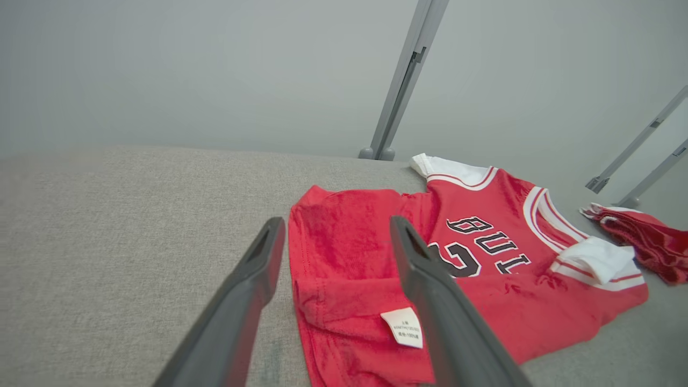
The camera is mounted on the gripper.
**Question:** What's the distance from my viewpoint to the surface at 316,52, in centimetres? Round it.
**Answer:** ~55 cm.

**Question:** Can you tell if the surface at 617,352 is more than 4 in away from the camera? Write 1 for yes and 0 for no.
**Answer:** 1

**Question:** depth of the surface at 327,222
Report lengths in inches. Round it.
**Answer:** ~10 in.

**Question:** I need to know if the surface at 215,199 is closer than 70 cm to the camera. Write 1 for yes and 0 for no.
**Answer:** 1

